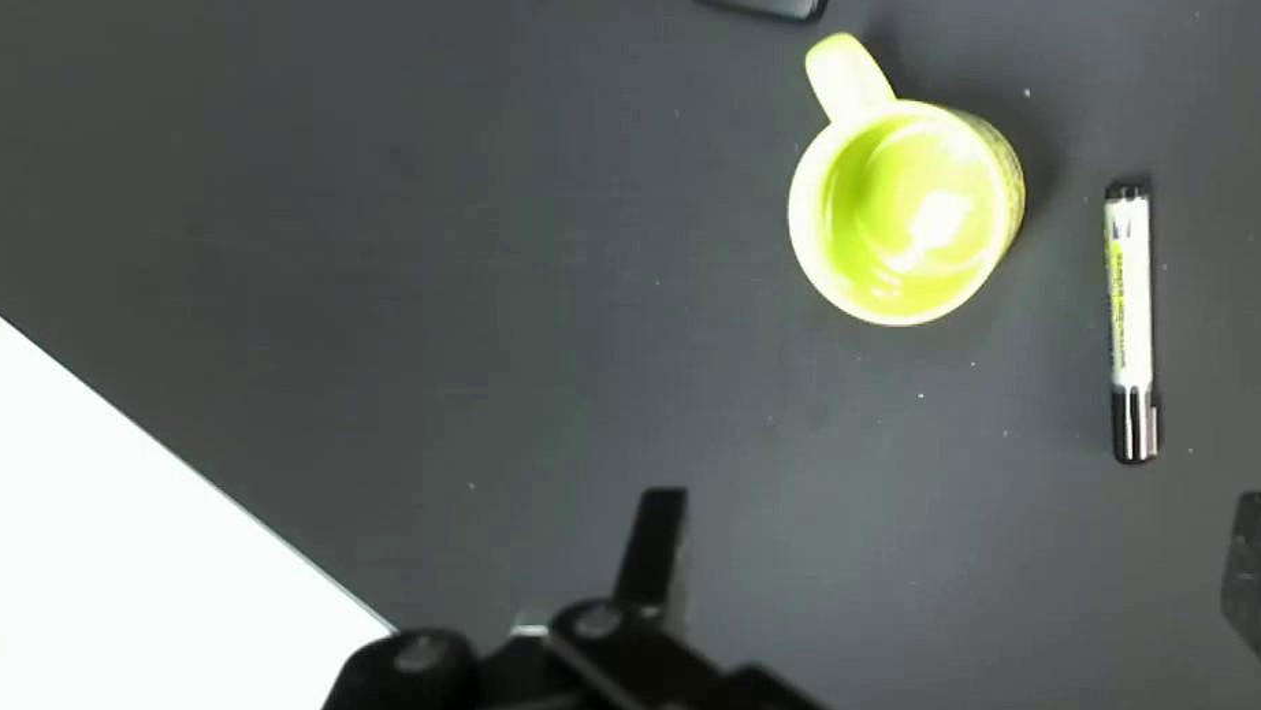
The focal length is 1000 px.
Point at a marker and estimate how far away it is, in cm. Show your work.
Location: (1133, 311)
Edges: (1126, 180), (1136, 464)
Apparent size = √((1136 − 1126)² + (464 − 180)²) = 284 px
Actual size ≈ 13.0 cm
Distance from the camera = focal length × actual size / apparent size = 1000 × 13.0 / 284 = 45.8 cm
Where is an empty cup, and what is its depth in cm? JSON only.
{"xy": [910, 214], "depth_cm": 47.9}
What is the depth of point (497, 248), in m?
0.563
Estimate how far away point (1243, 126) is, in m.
0.432
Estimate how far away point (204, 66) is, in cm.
59.2
